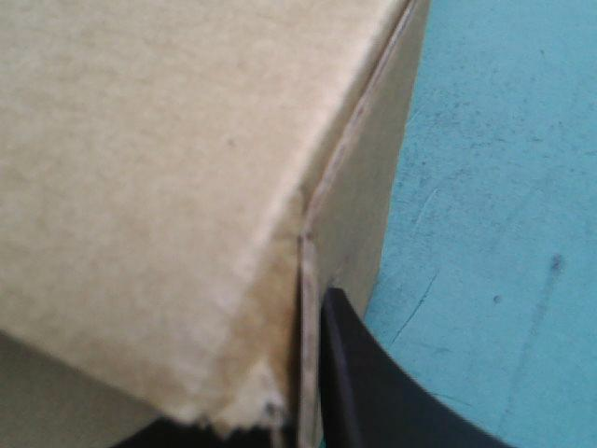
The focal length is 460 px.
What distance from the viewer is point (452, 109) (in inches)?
11.57

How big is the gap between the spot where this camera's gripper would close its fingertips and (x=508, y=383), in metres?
0.153

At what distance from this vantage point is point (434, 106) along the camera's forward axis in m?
0.296

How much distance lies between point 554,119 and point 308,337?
0.260 metres

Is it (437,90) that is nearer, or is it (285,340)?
(285,340)

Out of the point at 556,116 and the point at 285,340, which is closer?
the point at 285,340

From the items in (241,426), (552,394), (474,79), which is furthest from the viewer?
(474,79)

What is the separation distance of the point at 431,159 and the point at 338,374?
0.221m

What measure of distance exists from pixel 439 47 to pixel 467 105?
0.051 metres

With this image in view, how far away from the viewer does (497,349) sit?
0.231m

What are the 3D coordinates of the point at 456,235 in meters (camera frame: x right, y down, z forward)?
(0.089, 0.019, 0.258)

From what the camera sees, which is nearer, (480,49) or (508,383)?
(508,383)

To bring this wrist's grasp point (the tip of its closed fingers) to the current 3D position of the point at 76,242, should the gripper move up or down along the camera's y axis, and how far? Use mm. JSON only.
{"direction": "up", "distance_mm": 25}

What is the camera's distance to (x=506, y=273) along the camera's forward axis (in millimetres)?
247

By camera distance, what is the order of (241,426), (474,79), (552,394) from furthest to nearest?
(474,79) > (552,394) > (241,426)

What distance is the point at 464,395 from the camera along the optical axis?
223 millimetres

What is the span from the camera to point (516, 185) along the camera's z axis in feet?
0.878

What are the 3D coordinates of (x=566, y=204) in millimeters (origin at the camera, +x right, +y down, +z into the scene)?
(150, 2, 260)

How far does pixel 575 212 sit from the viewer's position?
0.258m

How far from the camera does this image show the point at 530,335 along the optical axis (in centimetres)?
23.2

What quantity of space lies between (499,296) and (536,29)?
7.44 inches

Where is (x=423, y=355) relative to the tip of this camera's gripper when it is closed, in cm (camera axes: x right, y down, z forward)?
(6.2, 4.5, 11.0)

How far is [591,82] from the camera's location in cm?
29.2

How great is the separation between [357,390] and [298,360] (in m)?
0.016

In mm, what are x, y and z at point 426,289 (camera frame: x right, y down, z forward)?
(69, 47, 247)

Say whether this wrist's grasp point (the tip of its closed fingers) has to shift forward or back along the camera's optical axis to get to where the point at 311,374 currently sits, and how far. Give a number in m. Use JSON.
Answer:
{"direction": "back", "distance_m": 0.034}
